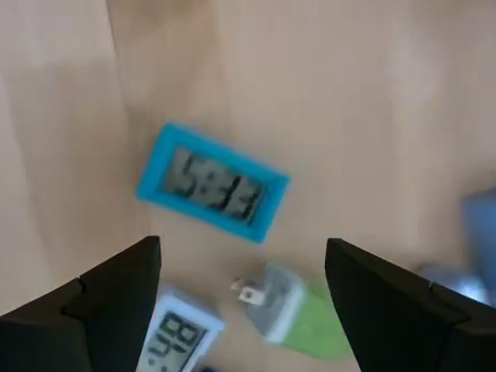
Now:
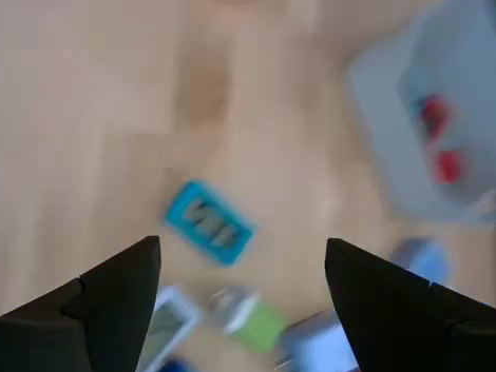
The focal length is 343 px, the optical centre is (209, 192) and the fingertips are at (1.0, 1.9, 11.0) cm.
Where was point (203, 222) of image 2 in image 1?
[200, 188]
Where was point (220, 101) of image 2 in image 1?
out of view
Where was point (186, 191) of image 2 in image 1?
[161, 143]
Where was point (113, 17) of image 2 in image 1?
out of view
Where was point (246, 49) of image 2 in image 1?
out of view
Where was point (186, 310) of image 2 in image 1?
[201, 318]
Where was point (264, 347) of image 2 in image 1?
[326, 354]
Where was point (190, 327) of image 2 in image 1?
[213, 338]
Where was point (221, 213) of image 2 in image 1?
[224, 164]
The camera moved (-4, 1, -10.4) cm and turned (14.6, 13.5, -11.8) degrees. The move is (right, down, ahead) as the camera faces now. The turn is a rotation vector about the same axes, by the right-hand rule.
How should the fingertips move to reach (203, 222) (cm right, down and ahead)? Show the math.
Match in image 1: (200, 188)
Lens distortion: small
Corrected for the turn = (200, 188) rotated by (-14.6, -13.5, 11.8) degrees = (107, 268)
Parallax in x = 107 - 203 = -96 px
Pixels from centre = 107 - 209 = -102 px
Depth = (focal length * move right - pixels from centre * move ahead) / parallax = (343 * (-4) - (-102) * (-10.4)) / (-96) = (-1372 - 1060.8) / (-96) = -2432.8 / (-96) = 25.3 cm
Right of the camera = (x - centre x) * depth / focal length = (203 - 209) * 25.3 / 343 = -0.4 cm
Down from the camera = (y - centre y) * depth / focal length = (222 - 192) * 25.3 / 343 = 2.2 cm
From the fingertips = (right, down, depth) - fingertips = (-0.4, 2.2, 25.3) - (1.0, 1.9, 11.0) = (-1.4, 0.3, 14.3) cm
If I closed now, would that point be between the fingertips? no
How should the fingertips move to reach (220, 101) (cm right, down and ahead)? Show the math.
Match in image 1: out of view, so can't triangulate
Depth by eye ~ 28.1 cm
Right of the camera = (x - centre x) * depth / focal length = (220 - 209) * 28.1 / 343 = 0.9 cm
Down from the camera = (y - centre y) * depth / focal length = (101 - 192) * 28.1 / 343 = -7.5 cm
From the fingertips = (right, down, depth) - fingertips = (0.9, -7.5, 28.1) - (1.0, 1.9, 11.0) = (-0.1, -9.4, 17.1) cm
If I closed now, would that point be between the fingertips? no
